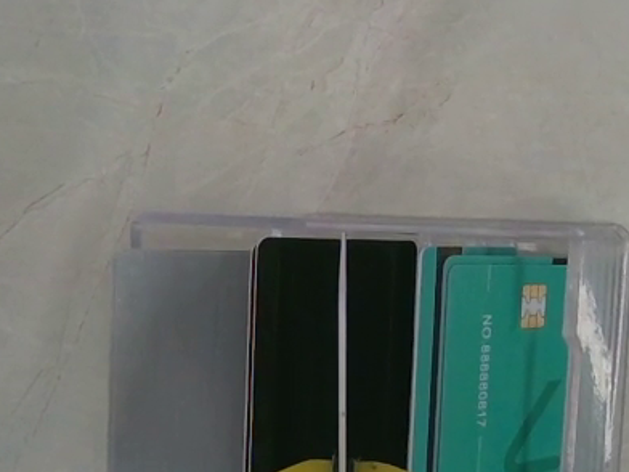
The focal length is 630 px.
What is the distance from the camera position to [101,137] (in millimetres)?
226

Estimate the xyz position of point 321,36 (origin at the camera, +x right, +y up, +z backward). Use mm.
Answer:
(2, 63, -201)

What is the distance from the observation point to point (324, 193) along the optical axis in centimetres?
20.0

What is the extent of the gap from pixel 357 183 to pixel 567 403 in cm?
9.0

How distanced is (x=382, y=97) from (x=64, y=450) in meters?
0.170

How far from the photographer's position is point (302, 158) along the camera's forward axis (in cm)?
20.3

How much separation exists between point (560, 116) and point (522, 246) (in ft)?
0.126

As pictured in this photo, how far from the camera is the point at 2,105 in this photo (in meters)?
0.240

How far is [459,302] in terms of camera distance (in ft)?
0.469

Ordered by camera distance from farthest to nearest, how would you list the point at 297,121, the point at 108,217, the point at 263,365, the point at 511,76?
the point at 108,217
the point at 297,121
the point at 511,76
the point at 263,365

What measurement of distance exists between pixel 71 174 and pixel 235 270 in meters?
0.111

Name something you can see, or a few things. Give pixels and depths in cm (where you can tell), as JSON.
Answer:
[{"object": "clear box", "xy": [608, 357]}, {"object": "teal credit card", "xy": [504, 357], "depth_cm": 14.9}]

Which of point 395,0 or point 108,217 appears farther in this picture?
point 108,217

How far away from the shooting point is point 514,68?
0.182 metres

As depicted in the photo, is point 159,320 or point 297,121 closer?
point 159,320

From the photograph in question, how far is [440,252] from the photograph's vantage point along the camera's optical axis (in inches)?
5.56

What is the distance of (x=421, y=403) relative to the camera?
139 mm

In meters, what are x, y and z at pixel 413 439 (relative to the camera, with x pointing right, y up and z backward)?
(0.022, -0.046, -0.139)
